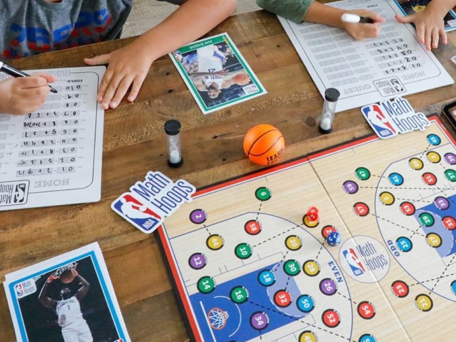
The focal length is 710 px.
[request] From where this photo was taken, how far away is the trading card with player dunking near (216, 73)?
A) 0.79 m B) 1.29 m
[reply] B) 1.29 m
[request] From where this photo was taken, how far away is the scoresheet with handwritten numbers near (367, 56)?
A) 1.36 m B) 2.66 m
[reply] A) 1.36 m
[request] From where this photo was taken, how far away is the orange foam basketball near (264, 144)?
A) 0.55 m B) 1.16 m
[reply] B) 1.16 m
